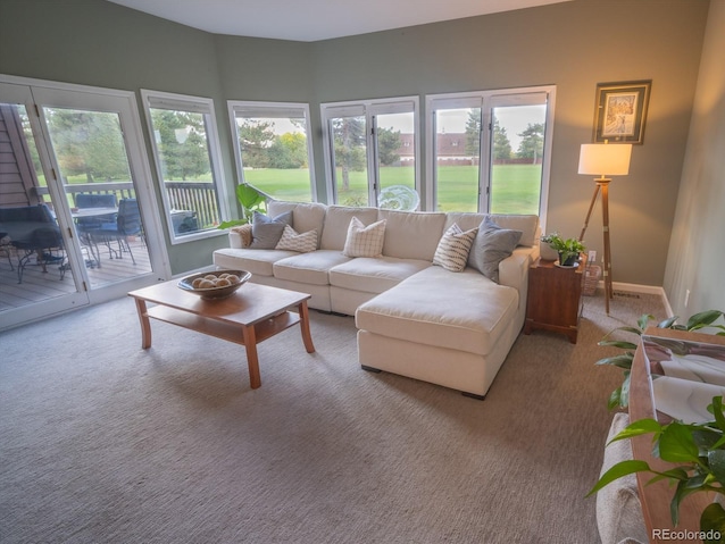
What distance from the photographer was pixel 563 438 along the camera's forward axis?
189cm

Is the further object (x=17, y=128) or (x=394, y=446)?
(x=17, y=128)

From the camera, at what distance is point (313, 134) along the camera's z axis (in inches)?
218

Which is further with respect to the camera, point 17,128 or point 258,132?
point 258,132

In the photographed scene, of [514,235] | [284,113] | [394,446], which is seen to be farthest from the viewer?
[284,113]

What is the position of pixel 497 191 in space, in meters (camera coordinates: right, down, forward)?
(1.62, -0.97, 4.55)

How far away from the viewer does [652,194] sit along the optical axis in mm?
3661

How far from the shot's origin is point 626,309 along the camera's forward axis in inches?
137

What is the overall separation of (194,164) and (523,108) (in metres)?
4.04

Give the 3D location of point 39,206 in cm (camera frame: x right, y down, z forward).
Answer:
(-305, -62, 356)

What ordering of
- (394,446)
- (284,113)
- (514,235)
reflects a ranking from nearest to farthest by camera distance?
1. (394,446)
2. (514,235)
3. (284,113)

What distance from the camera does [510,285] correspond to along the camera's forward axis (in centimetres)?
272

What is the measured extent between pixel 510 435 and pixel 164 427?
188 cm

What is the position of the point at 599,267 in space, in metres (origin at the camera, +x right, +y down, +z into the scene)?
(2.43, -0.05, 3.88)

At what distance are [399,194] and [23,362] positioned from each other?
424cm

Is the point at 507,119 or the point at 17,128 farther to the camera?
the point at 507,119

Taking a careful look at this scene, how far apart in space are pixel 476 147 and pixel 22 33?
14.8ft

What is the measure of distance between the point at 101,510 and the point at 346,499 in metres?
1.05

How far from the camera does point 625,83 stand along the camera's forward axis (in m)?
3.59

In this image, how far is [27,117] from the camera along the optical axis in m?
3.39

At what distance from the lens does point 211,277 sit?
2861mm

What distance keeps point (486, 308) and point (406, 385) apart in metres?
0.70

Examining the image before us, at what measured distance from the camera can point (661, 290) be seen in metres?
3.80
